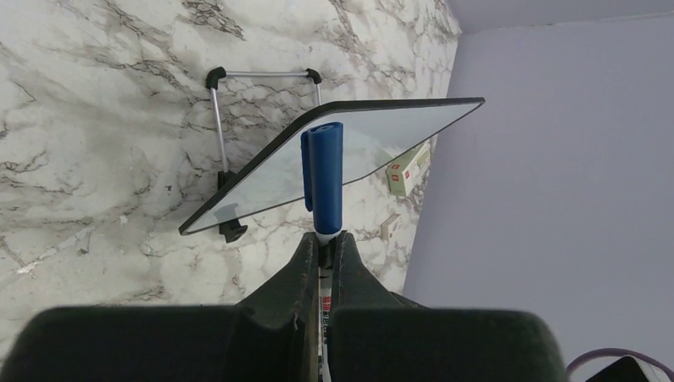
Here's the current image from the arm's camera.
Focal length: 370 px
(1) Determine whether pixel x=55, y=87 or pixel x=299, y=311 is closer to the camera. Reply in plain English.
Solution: Looks like pixel x=299, y=311.
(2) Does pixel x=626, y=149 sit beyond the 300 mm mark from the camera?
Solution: Yes.
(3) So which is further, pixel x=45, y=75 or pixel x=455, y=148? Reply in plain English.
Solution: Pixel x=455, y=148 is the farther one.
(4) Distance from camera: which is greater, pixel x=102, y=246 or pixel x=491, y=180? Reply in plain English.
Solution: Pixel x=491, y=180 is more distant.
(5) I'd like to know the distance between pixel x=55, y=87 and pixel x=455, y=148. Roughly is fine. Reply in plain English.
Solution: It comes to 749 mm.
